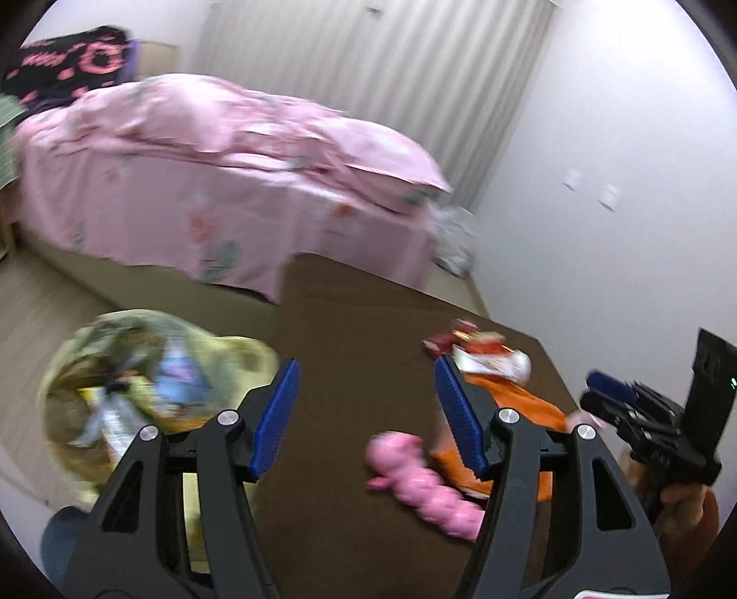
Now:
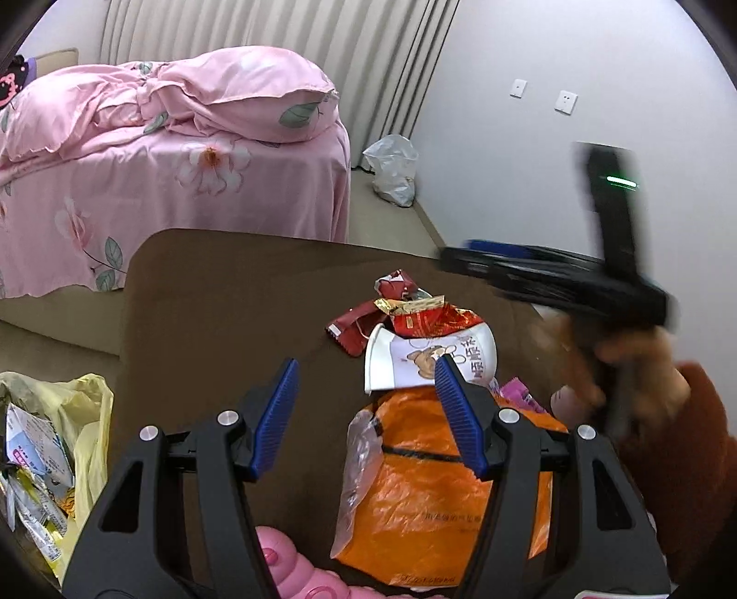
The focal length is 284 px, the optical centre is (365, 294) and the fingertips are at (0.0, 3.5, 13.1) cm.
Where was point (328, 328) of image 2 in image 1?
[425, 344]
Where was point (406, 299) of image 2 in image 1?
[474, 334]
